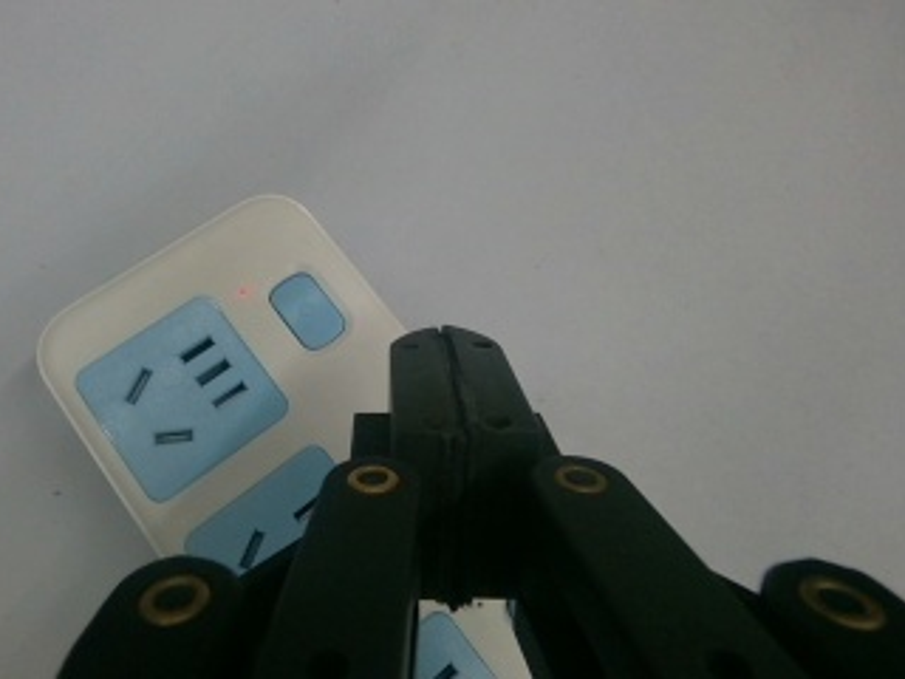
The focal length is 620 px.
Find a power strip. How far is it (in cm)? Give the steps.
Location: (216, 360)
Edge pixels: (105, 474), (376, 293)
Apparent size = √((376 - 105)² + (474 - 293)²) = 326 px
Real size ≈ 7.1 cm
Distance = focal length · real size / apparent size = 620 · 7.1 / 326 = 13.5 cm
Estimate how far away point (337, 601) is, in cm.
5.1
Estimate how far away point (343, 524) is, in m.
0.061
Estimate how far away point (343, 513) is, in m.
0.062
